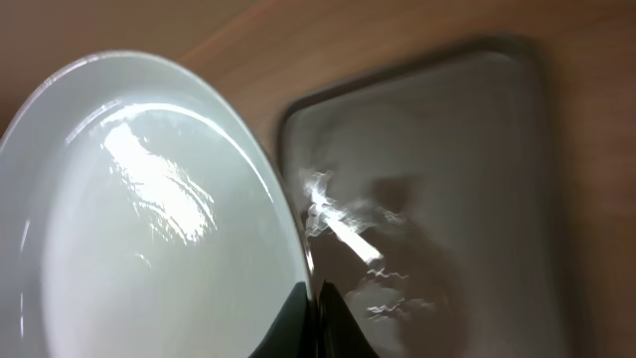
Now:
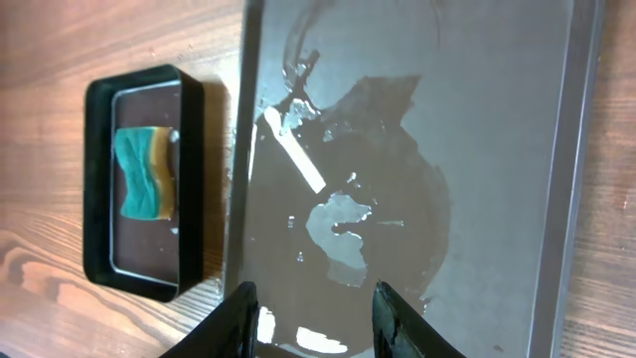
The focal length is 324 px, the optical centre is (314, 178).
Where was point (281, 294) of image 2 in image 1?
out of view
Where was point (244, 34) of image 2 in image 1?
[277, 154]
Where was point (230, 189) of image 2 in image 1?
hidden
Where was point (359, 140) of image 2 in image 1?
[380, 233]
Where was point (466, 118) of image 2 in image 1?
[467, 205]
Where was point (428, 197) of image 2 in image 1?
[449, 279]
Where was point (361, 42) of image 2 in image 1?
[369, 151]
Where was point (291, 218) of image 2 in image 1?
hidden
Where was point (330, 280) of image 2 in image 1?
out of view
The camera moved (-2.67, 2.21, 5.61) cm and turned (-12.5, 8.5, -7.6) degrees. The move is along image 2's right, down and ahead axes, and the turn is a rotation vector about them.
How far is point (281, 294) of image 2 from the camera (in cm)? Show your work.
Same point in image 1: out of view, so can't triangulate
Depth: about 33.5 cm
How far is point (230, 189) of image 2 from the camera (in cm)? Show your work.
Same point in image 1: hidden, so can't triangulate
Depth: about 35.8 cm
